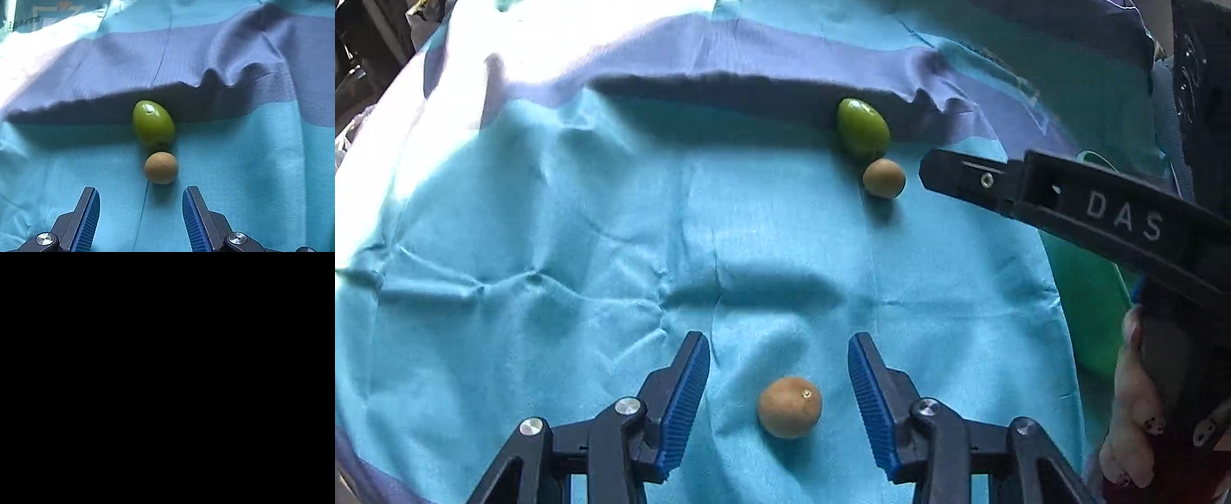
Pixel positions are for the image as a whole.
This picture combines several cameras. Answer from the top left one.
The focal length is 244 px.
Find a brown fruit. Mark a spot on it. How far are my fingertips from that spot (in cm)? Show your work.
Where the fingertips would meet: pixel (144, 197), depth ≈ 12.9 cm
Brown fruit: pixel (160, 168), depth ≈ 18.3 cm
Ahead = object depth − fingertip depth = 18.3 − 12.9 = 5.4 cm
Right of the fingertips ≈ 1.3 cm
Down from the fingertips ≈ -0.8 cm
Straight-line distance = √(ahead² + right² + down²) = √(5.4² + 1.3² + (-0.8)²) = 5.6 cm
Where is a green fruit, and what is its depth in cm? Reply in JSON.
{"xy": [153, 124], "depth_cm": 19.6}
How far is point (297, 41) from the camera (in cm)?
21.8
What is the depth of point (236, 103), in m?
0.187
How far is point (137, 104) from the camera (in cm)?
20.9
